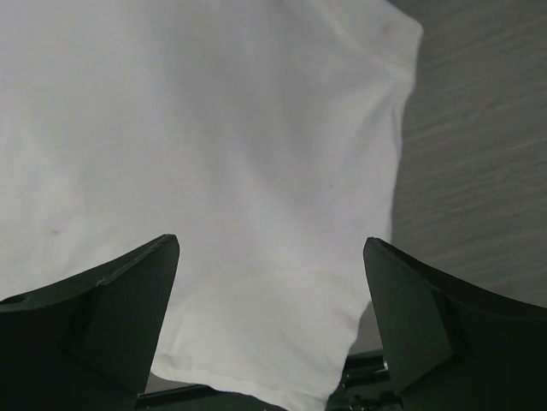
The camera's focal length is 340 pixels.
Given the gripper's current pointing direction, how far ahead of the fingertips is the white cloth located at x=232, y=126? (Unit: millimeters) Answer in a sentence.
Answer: Depth-wise, along the approach, the white cloth located at x=232, y=126 lies in front of the fingers by 99 mm.
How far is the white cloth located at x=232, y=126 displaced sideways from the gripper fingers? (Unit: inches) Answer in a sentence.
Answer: The sideways correction needed to align the end effector with the white cloth located at x=232, y=126 is 1.0 in to the left.
